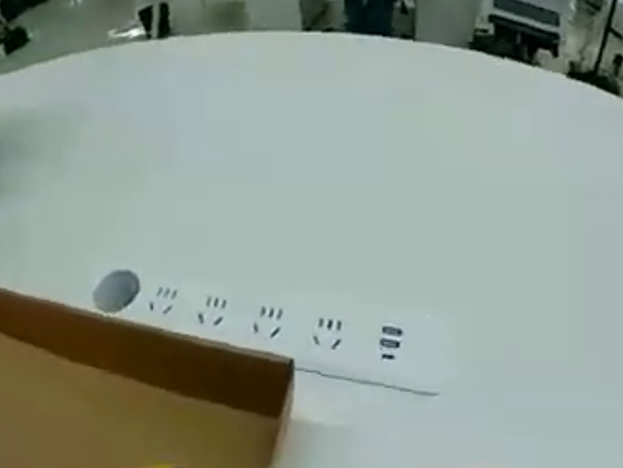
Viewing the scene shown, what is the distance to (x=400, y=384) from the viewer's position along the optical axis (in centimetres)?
23.8

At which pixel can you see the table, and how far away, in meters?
(451, 190), 0.365 meters

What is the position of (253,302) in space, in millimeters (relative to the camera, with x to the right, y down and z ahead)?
(-42, 49, 283)

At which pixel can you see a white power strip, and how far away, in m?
(278, 337), 0.264 m

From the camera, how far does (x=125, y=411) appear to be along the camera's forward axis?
0.626ft

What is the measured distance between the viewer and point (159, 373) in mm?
201

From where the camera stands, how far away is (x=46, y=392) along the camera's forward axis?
0.192 metres

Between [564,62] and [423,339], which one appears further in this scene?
[564,62]

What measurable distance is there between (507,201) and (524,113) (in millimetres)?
213

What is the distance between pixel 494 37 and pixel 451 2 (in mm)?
352

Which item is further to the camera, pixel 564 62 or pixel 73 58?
pixel 564 62

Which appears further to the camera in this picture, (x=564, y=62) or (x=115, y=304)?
(x=564, y=62)

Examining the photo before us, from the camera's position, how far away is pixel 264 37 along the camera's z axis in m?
0.669

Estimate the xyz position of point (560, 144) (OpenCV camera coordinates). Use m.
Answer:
(0.315, -0.126, 0.435)

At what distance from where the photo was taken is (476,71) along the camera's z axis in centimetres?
56.8

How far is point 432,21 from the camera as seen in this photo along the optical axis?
237.6cm

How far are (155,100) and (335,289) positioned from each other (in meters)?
0.401

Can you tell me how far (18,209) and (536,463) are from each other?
1.803 ft

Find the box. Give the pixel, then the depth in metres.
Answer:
[41, 442], 0.166 metres

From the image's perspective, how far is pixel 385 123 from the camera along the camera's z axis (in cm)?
44.6
